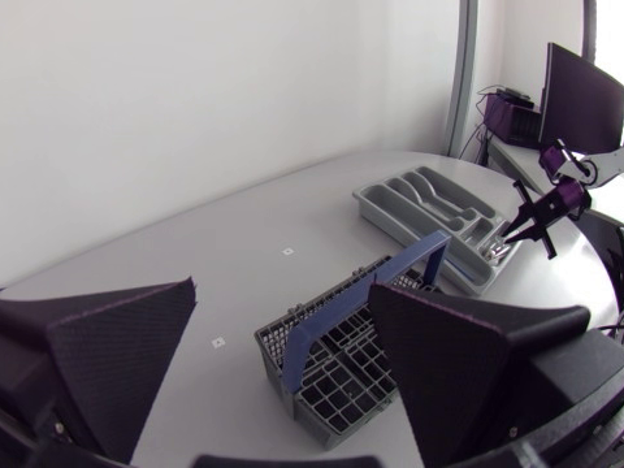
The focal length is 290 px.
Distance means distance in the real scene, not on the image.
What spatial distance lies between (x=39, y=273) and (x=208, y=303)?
0.460 metres

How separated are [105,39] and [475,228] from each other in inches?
34.78

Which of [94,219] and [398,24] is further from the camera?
[398,24]

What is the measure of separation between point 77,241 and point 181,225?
0.884ft

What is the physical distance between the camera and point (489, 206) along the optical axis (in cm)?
64.3

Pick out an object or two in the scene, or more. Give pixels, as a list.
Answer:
- organizer [384,206]

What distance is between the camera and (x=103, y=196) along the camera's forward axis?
534 mm

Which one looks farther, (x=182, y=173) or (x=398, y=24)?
(x=398, y=24)

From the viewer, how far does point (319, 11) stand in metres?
0.623

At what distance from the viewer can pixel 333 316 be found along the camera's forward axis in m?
0.217

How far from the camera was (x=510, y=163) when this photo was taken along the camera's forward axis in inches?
44.00

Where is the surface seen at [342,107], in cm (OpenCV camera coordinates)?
(10.1, -39.4, 85.9)

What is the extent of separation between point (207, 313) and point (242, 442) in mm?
225

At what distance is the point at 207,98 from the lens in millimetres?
583

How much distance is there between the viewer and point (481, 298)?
0.486 m

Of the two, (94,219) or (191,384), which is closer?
(191,384)

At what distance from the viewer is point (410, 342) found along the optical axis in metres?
0.078

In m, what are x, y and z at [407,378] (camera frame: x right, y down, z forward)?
(0.029, 0.044, 0.079)
